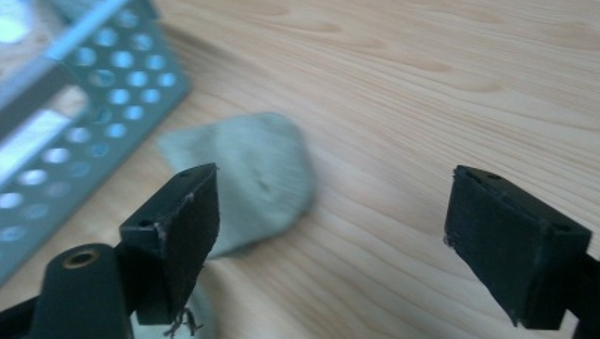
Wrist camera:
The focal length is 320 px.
1. Tell me how far into the scene the basket sits, measured from the camera. Write null for anything that's not in the picture.
The depth at the basket is 159 millimeters.
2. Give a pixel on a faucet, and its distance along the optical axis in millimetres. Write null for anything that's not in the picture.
null
3. Need to know the nearer one: pixel column 342, row 213 or pixel column 265, row 33.
For pixel column 342, row 213 versus pixel column 265, row 33, closer to the camera is pixel column 342, row 213.
